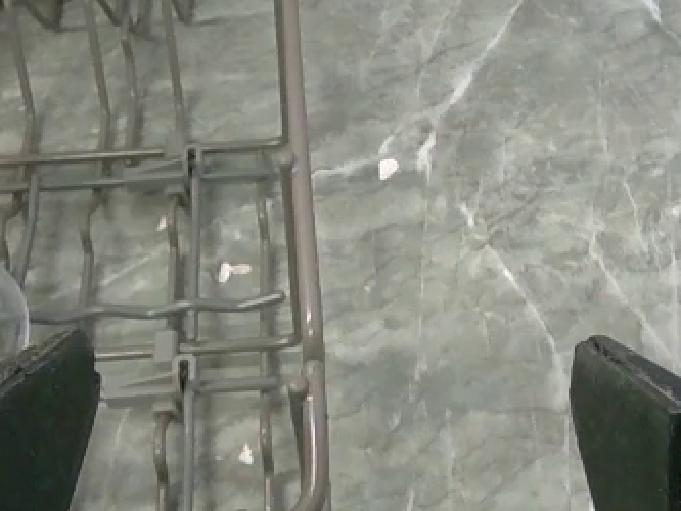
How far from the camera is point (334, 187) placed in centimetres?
30.5

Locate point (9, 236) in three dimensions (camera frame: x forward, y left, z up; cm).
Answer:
(29.1, 11.9, 0.7)

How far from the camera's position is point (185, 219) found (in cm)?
29.7

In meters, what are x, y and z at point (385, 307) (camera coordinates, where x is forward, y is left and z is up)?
(0.276, -0.016, -0.018)

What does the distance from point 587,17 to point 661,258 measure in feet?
0.428

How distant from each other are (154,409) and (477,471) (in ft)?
0.336

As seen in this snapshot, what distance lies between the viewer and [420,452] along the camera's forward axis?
24.8cm

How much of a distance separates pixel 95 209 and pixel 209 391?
8.6 cm

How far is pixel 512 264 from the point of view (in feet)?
0.938

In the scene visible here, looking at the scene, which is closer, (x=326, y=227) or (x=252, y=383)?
(x=252, y=383)

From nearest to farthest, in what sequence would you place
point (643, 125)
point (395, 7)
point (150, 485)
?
point (150, 485)
point (643, 125)
point (395, 7)

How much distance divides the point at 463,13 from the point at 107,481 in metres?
0.246

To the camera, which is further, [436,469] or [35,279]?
[35,279]

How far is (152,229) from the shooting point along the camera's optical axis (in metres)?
0.293

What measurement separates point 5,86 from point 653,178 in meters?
0.263

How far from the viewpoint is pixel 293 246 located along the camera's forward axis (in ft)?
0.959

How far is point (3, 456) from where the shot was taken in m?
0.109

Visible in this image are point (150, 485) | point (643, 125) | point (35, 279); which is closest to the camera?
point (150, 485)

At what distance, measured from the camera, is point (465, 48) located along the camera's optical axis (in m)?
0.348

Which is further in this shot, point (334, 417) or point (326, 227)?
point (326, 227)

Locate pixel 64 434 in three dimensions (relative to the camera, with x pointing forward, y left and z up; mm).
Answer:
(132, 45, -29)

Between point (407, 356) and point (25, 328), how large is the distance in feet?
0.412

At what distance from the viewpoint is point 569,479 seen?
0.797 feet
